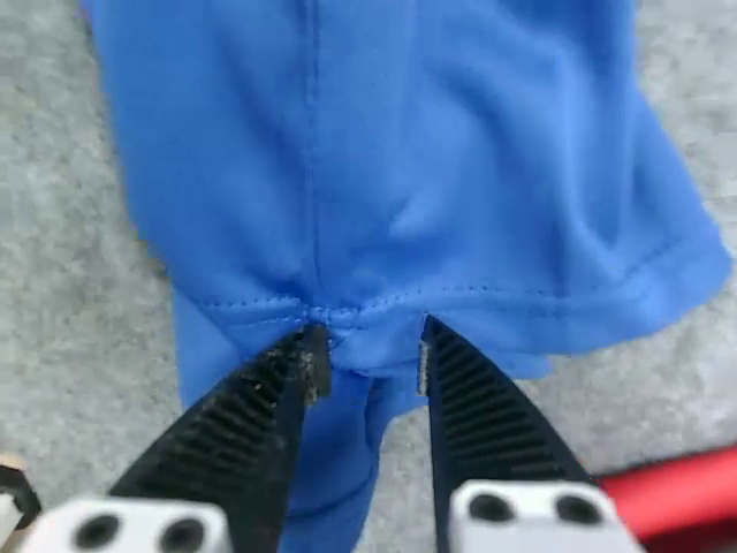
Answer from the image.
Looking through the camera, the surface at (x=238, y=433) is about 94 mm away.
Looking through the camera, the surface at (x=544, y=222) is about 122 mm away.
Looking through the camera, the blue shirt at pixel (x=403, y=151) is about 114 mm away.
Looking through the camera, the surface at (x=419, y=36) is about 106 mm away.
